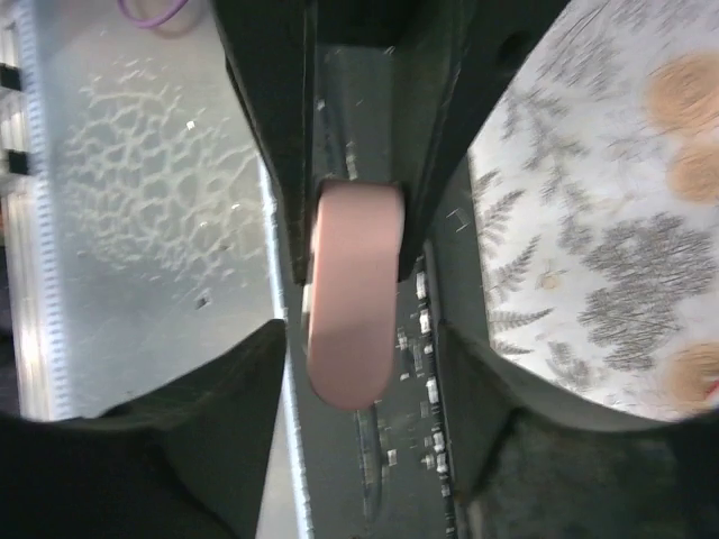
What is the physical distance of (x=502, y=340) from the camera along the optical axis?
270 millimetres

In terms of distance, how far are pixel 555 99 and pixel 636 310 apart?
126 mm

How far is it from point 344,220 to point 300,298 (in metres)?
0.230

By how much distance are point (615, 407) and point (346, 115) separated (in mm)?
253

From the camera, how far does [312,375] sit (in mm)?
109

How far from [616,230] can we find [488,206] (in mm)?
72

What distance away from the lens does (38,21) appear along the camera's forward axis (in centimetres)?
52.8

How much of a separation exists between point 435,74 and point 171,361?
40.5 cm

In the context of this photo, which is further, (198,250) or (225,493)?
(198,250)

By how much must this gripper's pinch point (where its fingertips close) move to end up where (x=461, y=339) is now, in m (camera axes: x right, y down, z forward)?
(0.027, -0.001, -0.031)

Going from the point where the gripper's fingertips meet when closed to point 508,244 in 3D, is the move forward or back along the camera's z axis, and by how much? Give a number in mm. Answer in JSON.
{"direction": "forward", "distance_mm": 116}

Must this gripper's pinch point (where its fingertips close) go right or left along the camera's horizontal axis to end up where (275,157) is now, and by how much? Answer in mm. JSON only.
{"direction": "left", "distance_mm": 20}

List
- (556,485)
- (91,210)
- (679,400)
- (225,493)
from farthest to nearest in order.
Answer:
(91,210), (679,400), (225,493), (556,485)

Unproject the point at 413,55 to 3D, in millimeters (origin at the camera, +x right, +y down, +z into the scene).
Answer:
(14, -59, 118)

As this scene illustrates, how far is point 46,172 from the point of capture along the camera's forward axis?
0.534 metres

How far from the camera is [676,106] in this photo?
0.725 ft

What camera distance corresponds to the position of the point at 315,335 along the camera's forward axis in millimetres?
110

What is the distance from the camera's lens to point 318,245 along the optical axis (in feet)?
0.378

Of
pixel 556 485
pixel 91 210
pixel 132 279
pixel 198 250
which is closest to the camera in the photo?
pixel 556 485

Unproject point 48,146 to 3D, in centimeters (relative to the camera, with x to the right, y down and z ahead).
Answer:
(-38.2, -15.6, 52.8)

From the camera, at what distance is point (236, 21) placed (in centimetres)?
8.0

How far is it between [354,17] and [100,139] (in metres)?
0.454

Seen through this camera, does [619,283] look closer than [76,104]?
Yes

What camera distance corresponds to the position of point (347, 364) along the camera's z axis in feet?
0.359

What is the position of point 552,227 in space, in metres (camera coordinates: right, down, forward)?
(0.109, -0.027, 0.253)

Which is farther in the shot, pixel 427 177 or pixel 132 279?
pixel 132 279

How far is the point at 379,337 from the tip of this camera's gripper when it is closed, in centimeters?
3.9
